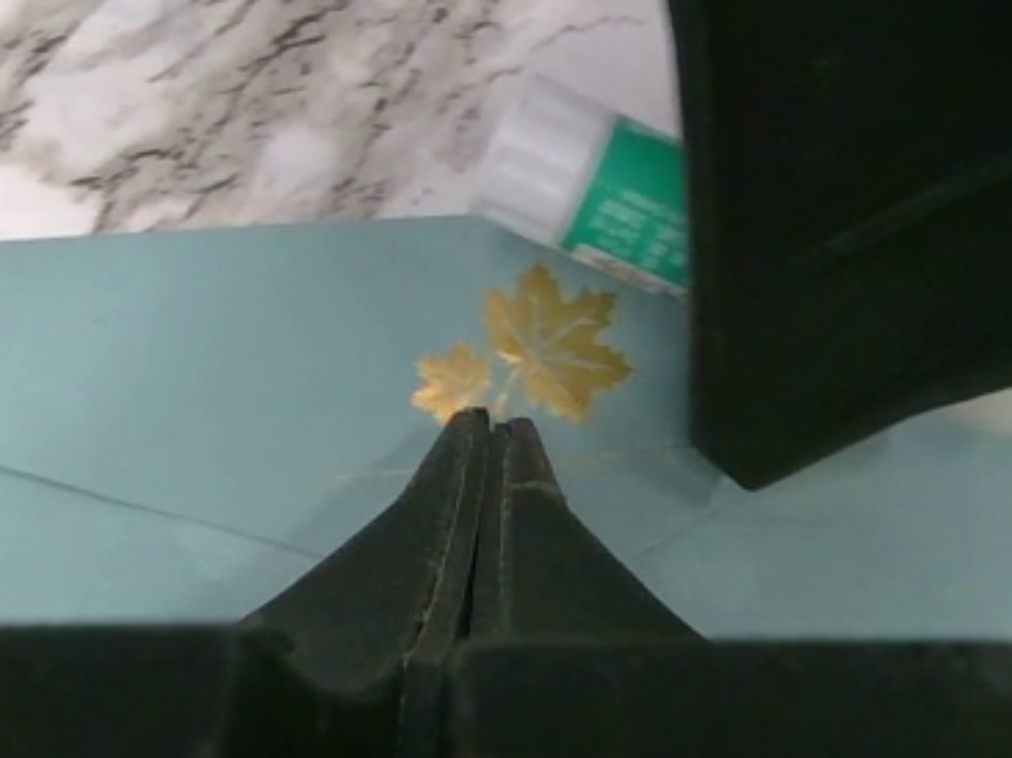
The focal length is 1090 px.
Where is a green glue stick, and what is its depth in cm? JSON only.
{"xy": [579, 181], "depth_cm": 12.9}
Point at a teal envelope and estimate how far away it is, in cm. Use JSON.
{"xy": [76, 430], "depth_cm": 14.7}
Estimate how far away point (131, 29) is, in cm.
16.9
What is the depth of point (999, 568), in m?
0.159
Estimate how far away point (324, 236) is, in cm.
16.2
